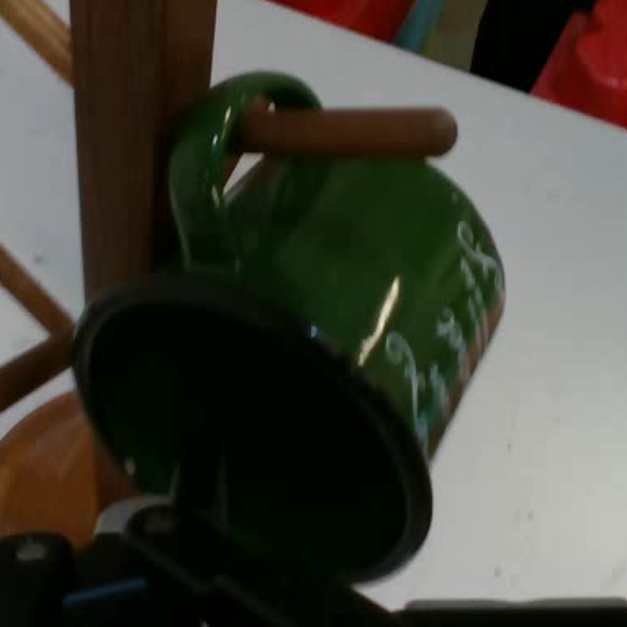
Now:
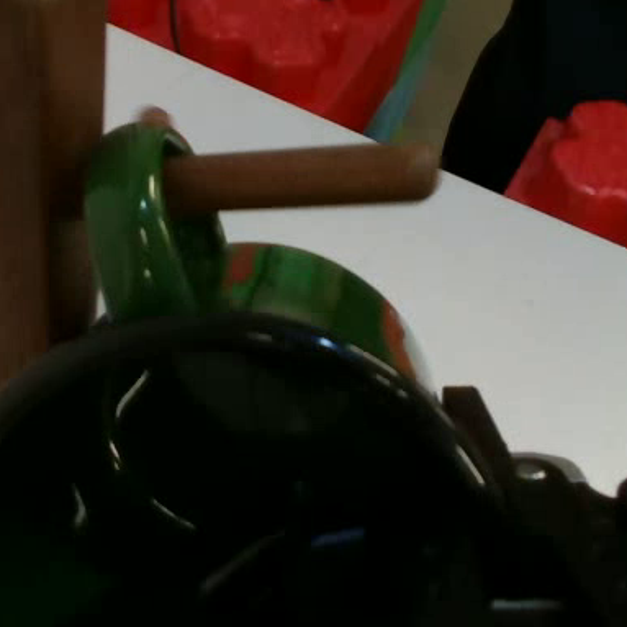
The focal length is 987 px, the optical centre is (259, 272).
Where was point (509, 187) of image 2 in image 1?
[536, 84]
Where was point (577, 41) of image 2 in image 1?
out of view
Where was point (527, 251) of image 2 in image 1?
[551, 147]
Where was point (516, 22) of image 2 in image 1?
out of view
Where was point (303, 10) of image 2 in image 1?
out of view
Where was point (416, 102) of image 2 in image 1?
[446, 1]
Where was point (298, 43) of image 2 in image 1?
out of view
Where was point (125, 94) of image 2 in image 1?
hidden
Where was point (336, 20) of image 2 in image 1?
out of view
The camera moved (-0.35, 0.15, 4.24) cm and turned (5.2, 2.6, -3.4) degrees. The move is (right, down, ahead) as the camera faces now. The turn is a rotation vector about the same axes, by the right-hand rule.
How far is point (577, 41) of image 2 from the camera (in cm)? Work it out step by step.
Match in image 1: out of view, so can't triangulate
Depth by eye ≈ 89.3 cm
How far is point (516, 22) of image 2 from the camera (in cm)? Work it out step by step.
Match in image 1: out of view, so can't triangulate
Depth by eye ≈ 92.0 cm
